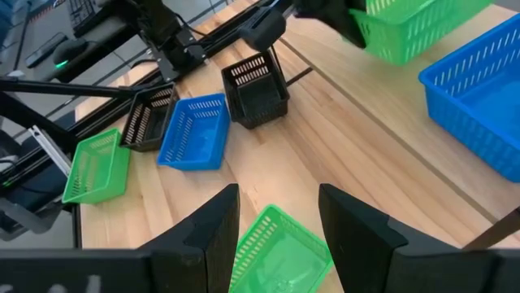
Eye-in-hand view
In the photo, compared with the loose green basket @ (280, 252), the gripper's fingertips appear higher.
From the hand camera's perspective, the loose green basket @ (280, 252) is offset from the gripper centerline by 223 mm down.
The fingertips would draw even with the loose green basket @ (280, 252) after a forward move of 213 mm.
